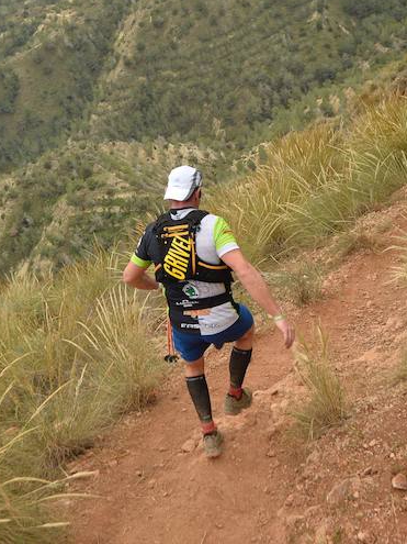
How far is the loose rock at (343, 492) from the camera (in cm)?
286.5
